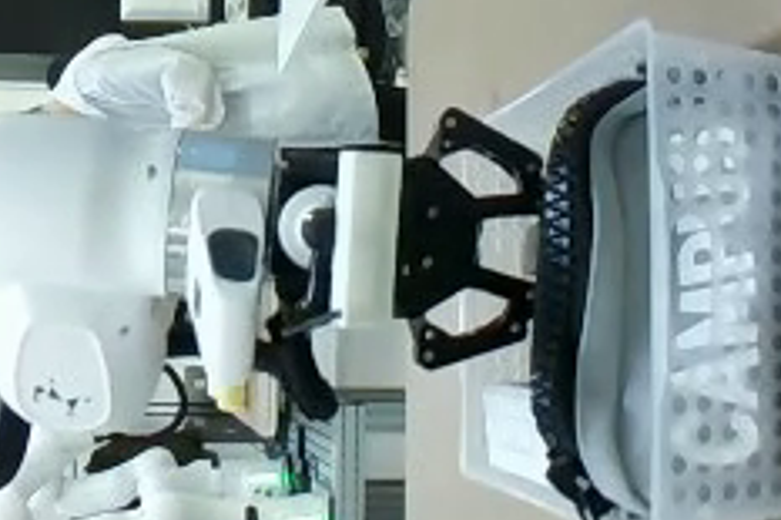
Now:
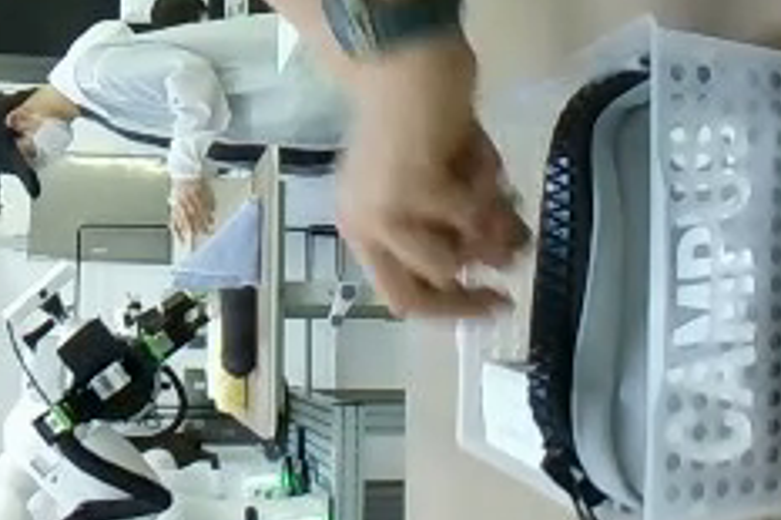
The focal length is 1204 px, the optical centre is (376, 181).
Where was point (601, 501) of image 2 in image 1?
[608, 510]
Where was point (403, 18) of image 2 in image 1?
moved
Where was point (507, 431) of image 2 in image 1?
[510, 446]
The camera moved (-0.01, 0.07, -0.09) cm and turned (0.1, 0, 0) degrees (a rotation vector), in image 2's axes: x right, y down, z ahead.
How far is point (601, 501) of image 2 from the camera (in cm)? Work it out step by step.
Same point in image 1: (608, 510)
Lens distortion: too large to triangulate
Estimated depth ~ 49.8 cm
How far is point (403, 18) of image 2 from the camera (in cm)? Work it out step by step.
Same point in image 1: it moved, so can't triangulate
Estimated depth ~ 53.1 cm
